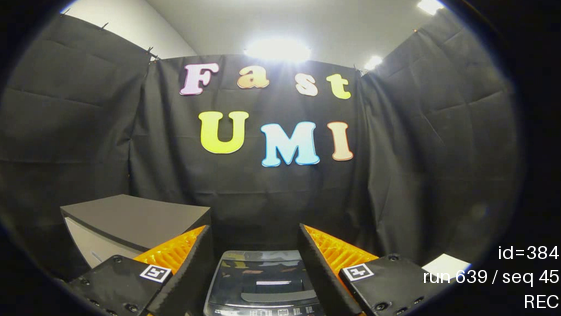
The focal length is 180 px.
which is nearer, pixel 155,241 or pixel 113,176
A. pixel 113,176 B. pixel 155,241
B
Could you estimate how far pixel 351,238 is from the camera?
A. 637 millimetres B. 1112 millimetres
B
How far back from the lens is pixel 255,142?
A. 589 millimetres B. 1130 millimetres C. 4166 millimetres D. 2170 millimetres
B
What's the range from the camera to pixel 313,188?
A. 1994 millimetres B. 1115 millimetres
B
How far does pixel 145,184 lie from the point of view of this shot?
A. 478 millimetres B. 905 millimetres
B
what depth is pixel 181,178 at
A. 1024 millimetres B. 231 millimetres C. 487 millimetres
A
